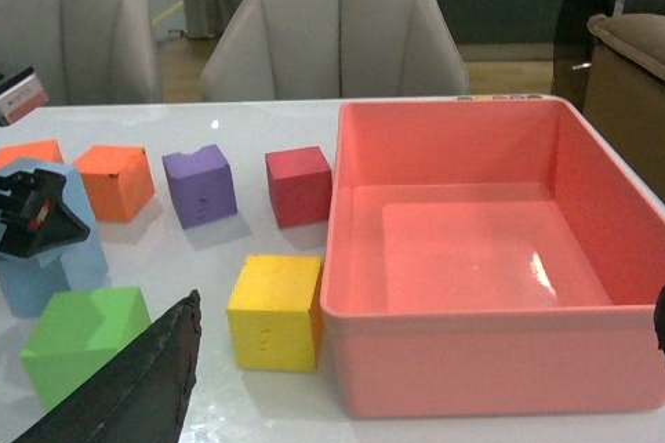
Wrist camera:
Quick check: fingertips to the pink bin located at x=471, y=362, along the approach axis, how far? Give it in m. Just the number. 0.16
which direction should the robot hand go, and how much, to face the pink bin located at x=471, y=362 straight on
Give it in m. 0.06 to the right, 0.20 down
